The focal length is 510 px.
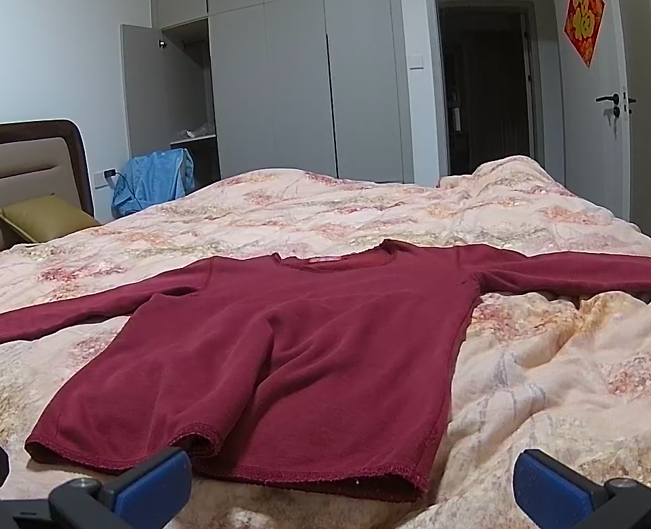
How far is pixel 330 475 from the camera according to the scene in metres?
0.289

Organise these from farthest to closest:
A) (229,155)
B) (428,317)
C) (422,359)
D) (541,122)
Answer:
(541,122) > (229,155) > (428,317) > (422,359)

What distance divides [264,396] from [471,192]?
4.005ft

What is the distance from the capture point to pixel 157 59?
133.89 inches

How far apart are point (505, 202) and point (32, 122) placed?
7.233 ft

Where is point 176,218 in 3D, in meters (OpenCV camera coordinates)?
(-0.485, -0.157, 1.602)

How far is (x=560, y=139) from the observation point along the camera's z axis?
3889 mm

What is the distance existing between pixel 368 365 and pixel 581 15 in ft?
8.996

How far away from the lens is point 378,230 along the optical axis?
3.134 ft

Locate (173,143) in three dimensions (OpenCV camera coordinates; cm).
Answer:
(-112.6, -92.3, 358.4)

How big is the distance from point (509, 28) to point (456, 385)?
4.607m

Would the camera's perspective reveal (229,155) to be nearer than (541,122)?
Yes

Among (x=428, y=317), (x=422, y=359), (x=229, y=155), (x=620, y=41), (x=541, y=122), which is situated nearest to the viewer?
(x=422, y=359)

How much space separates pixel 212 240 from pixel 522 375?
2.657 ft

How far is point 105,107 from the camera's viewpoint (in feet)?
9.620

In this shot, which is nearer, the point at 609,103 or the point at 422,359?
the point at 422,359

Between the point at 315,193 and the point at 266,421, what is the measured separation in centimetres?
157.8

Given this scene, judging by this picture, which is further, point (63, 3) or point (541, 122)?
point (541, 122)

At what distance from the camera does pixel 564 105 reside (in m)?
2.775

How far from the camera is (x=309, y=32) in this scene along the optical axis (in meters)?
3.076

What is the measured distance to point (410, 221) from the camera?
100.9 centimetres

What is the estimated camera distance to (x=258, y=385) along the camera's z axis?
0.392 m

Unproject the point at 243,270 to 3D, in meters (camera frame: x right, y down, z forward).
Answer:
(-0.119, 0.007, 0.728)
